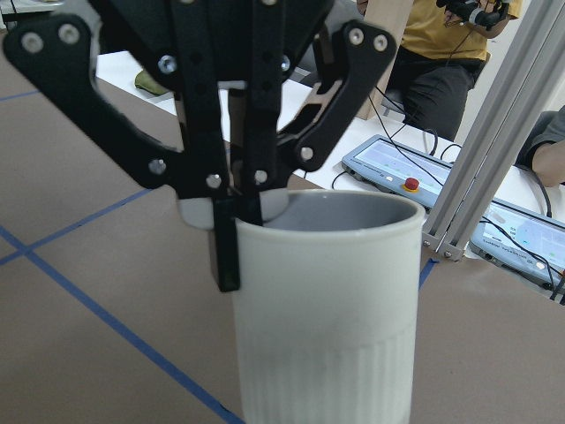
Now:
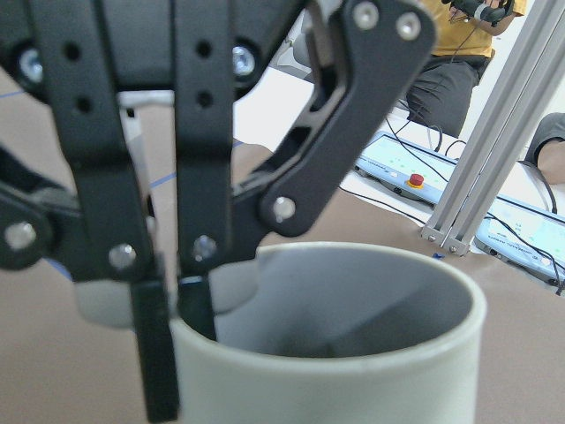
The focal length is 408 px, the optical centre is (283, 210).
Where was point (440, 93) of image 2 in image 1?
[435, 96]
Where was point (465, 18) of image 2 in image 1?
[460, 22]
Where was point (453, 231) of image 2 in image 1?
[448, 236]
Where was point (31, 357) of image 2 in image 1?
[21, 365]
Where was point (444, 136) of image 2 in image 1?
[439, 139]
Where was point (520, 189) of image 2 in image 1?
[515, 193]
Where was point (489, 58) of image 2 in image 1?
[484, 62]
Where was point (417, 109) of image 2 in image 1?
[412, 113]
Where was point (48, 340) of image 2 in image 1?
[39, 348]
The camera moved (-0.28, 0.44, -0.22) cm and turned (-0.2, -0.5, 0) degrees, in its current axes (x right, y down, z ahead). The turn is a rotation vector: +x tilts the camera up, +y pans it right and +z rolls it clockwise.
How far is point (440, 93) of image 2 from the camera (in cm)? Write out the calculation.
Same point in image 1: (435, 96)
Lens distortion: small
Without the rotation = (435, 96) rotated by (0.2, 0.5, 0) degrees = (439, 94)
Disparity in x = 439 − 440 = -1 px, too small to triangulate
Depth by eye ≈ 137.8 cm
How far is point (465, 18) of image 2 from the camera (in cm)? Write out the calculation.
Same point in image 1: (460, 22)
Lens distortion: small
Without the rotation = (460, 22) rotated by (0.2, 0.5, 0) degrees = (465, 20)
Disparity in y = 20 − 18 = 2 px, too small to triangulate
Depth by eye ≈ 139.9 cm
